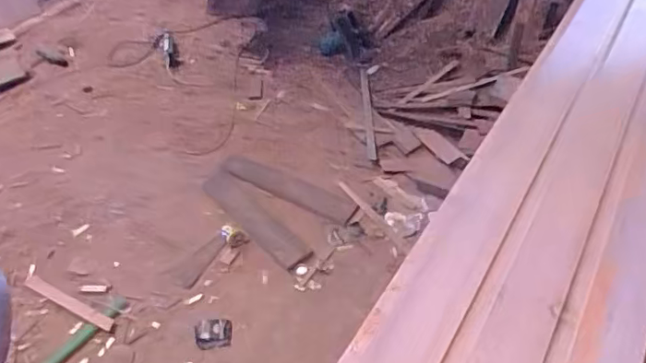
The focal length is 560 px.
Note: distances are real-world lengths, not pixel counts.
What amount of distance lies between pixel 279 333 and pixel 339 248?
0.367 m

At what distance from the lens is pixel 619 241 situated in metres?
0.722

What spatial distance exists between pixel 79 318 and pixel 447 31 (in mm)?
2073

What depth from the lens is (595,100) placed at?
956mm

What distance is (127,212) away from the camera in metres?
2.081

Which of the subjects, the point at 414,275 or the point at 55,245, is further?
the point at 55,245

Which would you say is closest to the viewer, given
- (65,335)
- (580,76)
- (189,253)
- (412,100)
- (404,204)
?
(580,76)

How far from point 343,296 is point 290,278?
189 millimetres

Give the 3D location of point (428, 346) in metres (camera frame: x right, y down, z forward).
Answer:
(0.111, 0.174, 0.588)

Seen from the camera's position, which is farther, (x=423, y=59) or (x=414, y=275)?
(x=423, y=59)

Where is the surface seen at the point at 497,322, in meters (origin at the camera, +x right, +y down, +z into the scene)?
(0.191, 0.155, 0.612)

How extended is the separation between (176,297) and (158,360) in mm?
236

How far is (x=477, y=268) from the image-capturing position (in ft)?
2.153

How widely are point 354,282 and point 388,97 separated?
108.0 centimetres

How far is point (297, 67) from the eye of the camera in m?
2.841

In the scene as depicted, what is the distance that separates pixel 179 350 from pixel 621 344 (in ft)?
4.377

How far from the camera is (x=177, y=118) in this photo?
99.24 inches

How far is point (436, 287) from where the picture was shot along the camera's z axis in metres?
0.639

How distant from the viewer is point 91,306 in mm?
1756

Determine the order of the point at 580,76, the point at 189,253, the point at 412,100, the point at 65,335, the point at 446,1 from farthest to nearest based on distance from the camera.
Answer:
the point at 446,1 → the point at 412,100 → the point at 189,253 → the point at 65,335 → the point at 580,76

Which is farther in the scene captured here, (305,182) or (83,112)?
(83,112)

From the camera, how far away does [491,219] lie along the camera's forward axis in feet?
2.334

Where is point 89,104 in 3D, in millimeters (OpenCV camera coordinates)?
(-1113, -367, 2659)
